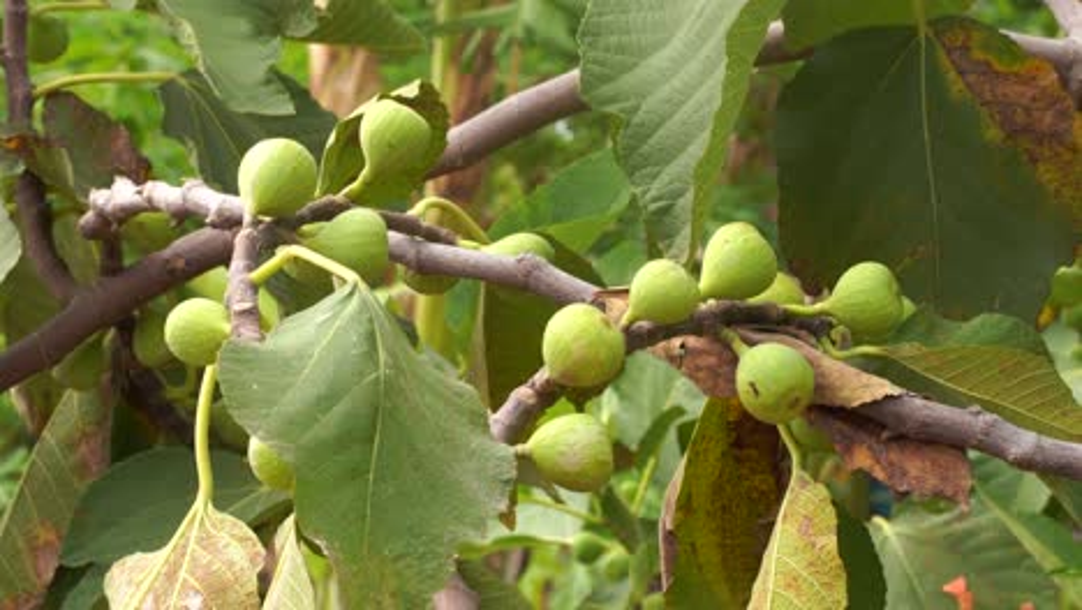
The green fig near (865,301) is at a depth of 40.9 inches.
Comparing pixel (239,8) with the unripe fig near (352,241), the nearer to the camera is the unripe fig near (352,241).
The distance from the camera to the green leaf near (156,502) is 51.3 inches.
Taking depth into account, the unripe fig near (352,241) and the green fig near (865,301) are 7.7 inches apart.
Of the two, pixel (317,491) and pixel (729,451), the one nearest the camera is pixel (317,491).
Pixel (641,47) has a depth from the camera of 43.3 inches.
